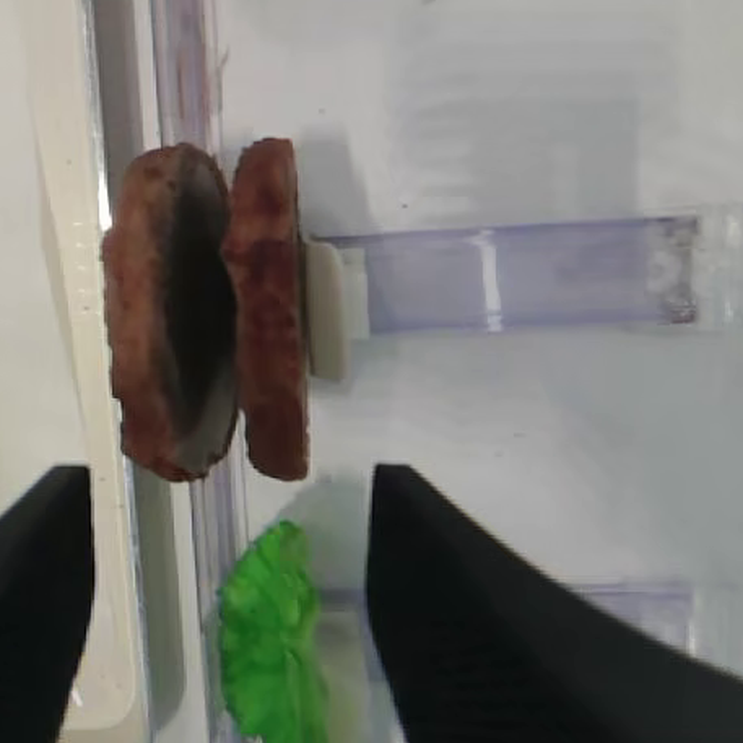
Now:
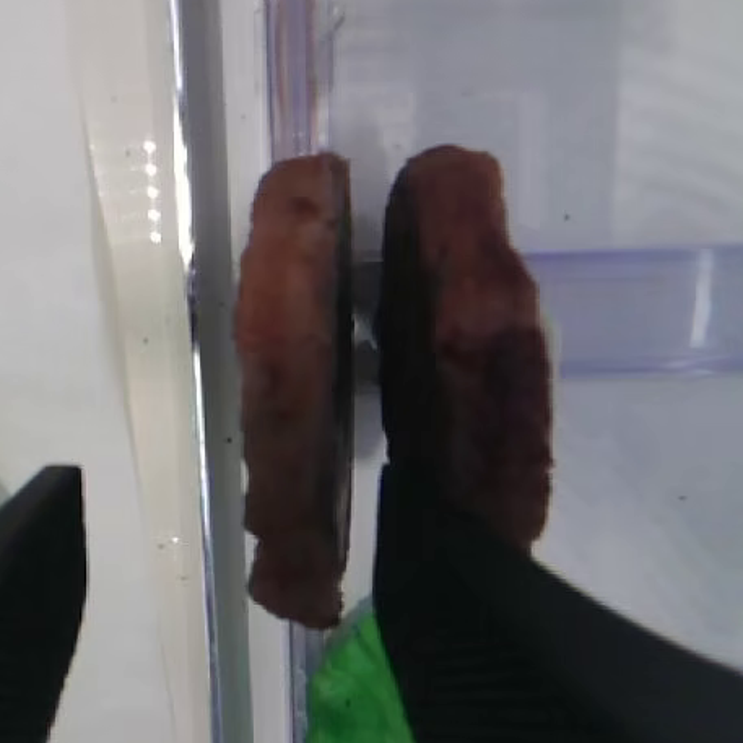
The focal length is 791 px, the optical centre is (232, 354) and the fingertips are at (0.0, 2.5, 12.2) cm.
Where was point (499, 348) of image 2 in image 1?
[261, 254]
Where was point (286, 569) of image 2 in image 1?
[137, 423]
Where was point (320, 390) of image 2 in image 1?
[150, 286]
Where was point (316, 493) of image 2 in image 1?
[152, 363]
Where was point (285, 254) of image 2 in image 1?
[134, 201]
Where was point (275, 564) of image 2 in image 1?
[130, 420]
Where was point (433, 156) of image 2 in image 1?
[256, 145]
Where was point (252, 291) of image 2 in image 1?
[113, 227]
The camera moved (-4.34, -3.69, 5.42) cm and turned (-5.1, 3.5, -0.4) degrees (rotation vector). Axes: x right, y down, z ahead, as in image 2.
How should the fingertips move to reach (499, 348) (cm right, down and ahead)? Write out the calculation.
Same point in image 1: (261, 254)
Lens distortion: small
Without the rotation = (261, 254) rotated by (5.1, -3.5, 0.4) degrees = (214, 182)
Disparity in x = 214 − 499 = -285 px
Pixels from centre = 214 − 232 = -18 px
Depth = (focal length × move right − pixels from centre × move ahead) / disparity = (791 × (-4.34) − (-18) × 5.42) / (-285) = (-3432.94 − (-97.56)) / (-285) = -3335.38 / (-285) = 11.7 cm
Right of the camera = (x − centre x) × depth / focal length = (499 − 232) × 11.7 / 791 = 3.9 cm
Down from the camera = (y − centre y) × depth / focal length = (348 − 354) × 11.7 / 791 = -0.1 cm
From the fingertips = (right, down, depth) − fingertips = (3.9, -0.1, 11.7) − (0.0, 2.5, 12.2) = (3.9, -2.6, -0.5) cm
Between the fingers? no
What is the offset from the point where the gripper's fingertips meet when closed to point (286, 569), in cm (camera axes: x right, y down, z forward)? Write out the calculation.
Same point in image 1: (137, 423)
Lens distortion: small
Without the rotation = (137, 423) rotated by (5.1, -3.5, 0.4) degrees = (88, 352)
Disparity in y = 352 − 569 = -217 px
Pixels from centre = 352 − 354 = -2 px
Depth = (focal length × move down − pixels from centre × move ahead) / disparity = (791 × (-3.69) − (-2) × 5.42) / (-217) = (-2918.79 − (-10.84)) / (-217) = -2907.95 / (-217) = 13.4 cm
Right of the camera = (x − centre x) × depth / focal length = (286 − 232) × 13.4 / 791 = 0.9 cm
Down from the camera = (y − centre y) × depth / focal length = (569 − 354) × 13.4 / 791 = 3.6 cm
From the fingertips = (right, down, depth) − fingertips = (0.9, 3.6, 13.4) − (0.0, 2.5, 12.2) = (0.9, 1.1, 1.2) cm
Between the fingers? maybe
